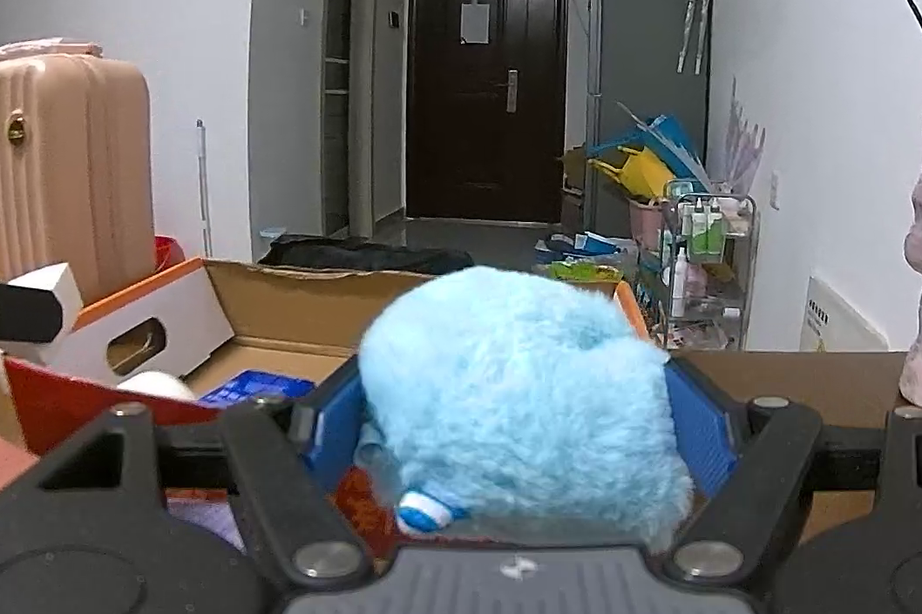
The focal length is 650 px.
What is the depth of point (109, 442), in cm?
7.4
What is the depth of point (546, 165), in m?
4.78
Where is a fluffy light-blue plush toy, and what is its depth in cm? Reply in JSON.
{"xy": [521, 419], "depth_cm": 11.5}
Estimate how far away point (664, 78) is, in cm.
285.7
